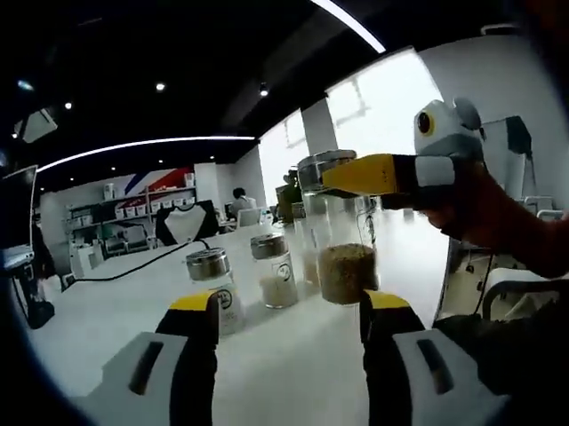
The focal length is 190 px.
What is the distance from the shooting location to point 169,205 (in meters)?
4.122

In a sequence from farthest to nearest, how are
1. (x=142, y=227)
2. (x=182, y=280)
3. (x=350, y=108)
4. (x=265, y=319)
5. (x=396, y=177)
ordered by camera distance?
(x=142, y=227) > (x=350, y=108) > (x=182, y=280) > (x=265, y=319) > (x=396, y=177)

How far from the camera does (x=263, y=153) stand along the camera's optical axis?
435.7 cm

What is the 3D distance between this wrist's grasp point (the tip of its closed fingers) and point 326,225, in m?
0.050

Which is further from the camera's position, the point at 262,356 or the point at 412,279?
the point at 412,279

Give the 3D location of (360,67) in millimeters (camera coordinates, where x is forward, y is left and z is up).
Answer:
(1940, -1000, 2090)

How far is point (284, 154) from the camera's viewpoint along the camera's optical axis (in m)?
3.762

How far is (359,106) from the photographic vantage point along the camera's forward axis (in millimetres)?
2248

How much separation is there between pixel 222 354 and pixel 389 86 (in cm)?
280.7

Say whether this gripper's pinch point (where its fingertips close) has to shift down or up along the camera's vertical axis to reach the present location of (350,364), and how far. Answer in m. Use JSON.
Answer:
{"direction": "down", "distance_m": 0.060}

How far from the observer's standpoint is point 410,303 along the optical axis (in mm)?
149

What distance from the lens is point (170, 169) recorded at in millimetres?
4355

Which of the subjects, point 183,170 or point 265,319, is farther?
point 183,170

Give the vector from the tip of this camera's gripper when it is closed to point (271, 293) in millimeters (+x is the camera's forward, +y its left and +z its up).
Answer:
(80, 20, -44)

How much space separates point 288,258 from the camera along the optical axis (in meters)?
0.214

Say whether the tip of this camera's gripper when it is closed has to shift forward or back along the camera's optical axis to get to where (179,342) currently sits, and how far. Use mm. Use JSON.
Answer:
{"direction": "back", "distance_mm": 68}

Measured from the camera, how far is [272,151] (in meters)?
4.053

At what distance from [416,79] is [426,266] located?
253.1 centimetres

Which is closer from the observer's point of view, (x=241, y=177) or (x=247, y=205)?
(x=247, y=205)

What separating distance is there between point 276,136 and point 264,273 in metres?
4.064

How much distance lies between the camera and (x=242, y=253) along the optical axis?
1.770 feet

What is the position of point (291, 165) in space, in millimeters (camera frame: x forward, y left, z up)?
(3646, -7, 935)

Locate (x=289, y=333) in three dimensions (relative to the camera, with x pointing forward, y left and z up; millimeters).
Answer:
(153, 1, -116)

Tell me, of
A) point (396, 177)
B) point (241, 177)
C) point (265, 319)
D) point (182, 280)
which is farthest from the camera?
point (241, 177)

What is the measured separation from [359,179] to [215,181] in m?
5.479

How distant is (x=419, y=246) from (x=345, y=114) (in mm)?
2738

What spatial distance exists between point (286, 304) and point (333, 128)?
2883 millimetres
